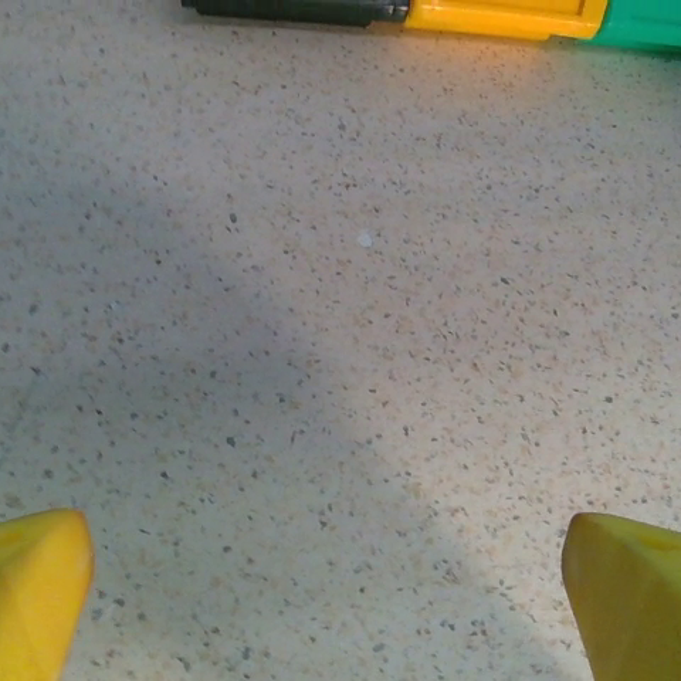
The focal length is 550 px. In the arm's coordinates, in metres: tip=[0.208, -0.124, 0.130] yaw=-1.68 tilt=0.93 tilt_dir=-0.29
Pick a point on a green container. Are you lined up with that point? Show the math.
Green container: at (647, 24)
Going straight down, the gripper lands at: (250, 570)
Gap right in the picture ~ 0.216 m
Gap up in the picture ~ 0.303 m
Picture right, in the arm's axes = (cos(yaw), sin(yaw)) = (cos(-1.68), sin(-1.68)) = (-0.109, -0.994)
Picture up, in the arm's axes = (-sin(yaw), cos(yaw)) = (0.994, -0.109)
Move = gap right * picture right + gap up * picture up = 0.216 * (-0.109, -0.994) + 0.303 * (0.994, -0.109) = (0.278, -0.248) m
New position = tip + move = (0.208, -0.124) + (0.278, -0.248) = (0.486, -0.372) m
Distance to move = sqrt(0.278**2 + (-0.248)**2) = 0.373 m
Lined up (within 0.02 m)? 0.373 >= 0.02, so no
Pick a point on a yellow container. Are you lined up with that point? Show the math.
Yellow container: at (531, 20)
Going straight down, the gripper lands at: (250, 570)
Gap right in the picture ~ 0.139 m
Gap up in the picture ~ 0.290 m
Picture right, in the arm's axes = (cos(yaw), sin(yaw)) = (cos(-1.68), sin(-1.68)) = (-0.109, -0.994)
Picture up, in the arm's axes = (-sin(yaw), cos(yaw)) = (0.994, -0.109)
Move = gap right * picture right + gap up * picture up = 0.139 * (-0.109, -0.994) + 0.290 * (0.994, -0.109) = (0.273, -0.170) m
New position = tip + move = (0.208, -0.124) + (0.273, -0.170) = (0.481, -0.294) m
Distance to move = sqrt(0.273**2 + (-0.170)**2) = 0.322 m
Lined up (within 0.02 m)? 0.322 >= 0.02, so no
